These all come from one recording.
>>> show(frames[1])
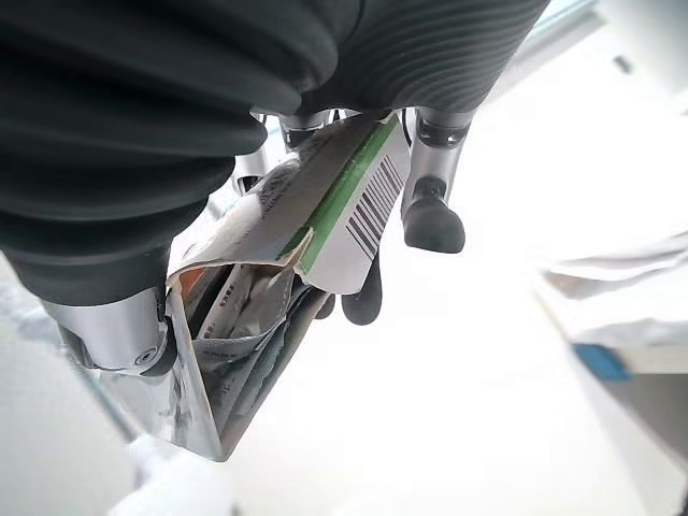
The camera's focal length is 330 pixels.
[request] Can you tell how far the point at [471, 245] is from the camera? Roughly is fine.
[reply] Roughly 33 inches.
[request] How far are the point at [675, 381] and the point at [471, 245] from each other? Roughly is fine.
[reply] Roughly 25 inches.
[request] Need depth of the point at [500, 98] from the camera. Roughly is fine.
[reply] Roughly 39 inches.
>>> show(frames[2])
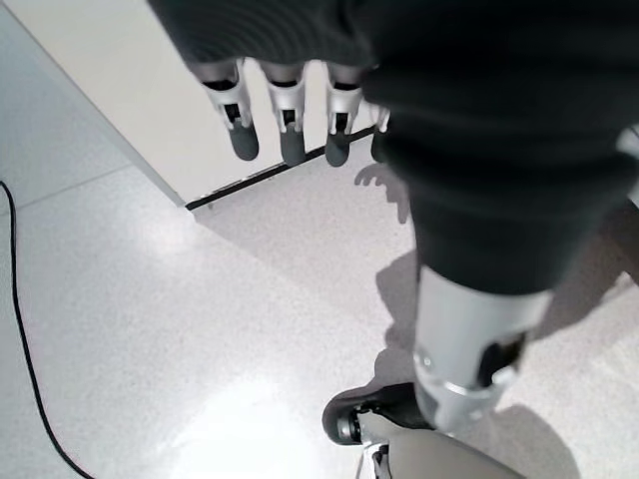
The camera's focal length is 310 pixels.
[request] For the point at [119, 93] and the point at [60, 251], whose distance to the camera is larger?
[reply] The point at [60, 251].
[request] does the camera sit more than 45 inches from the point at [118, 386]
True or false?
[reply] False.
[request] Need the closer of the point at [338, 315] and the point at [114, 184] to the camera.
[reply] The point at [338, 315].
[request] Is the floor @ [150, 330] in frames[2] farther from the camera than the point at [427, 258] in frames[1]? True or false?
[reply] False.
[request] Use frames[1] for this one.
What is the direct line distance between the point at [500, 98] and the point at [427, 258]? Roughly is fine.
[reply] Roughly 23 inches.
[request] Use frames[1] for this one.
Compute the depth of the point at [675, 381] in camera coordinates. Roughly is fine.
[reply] Roughly 33 inches.
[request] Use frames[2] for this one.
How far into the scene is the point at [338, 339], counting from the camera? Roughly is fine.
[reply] Roughly 20 inches.
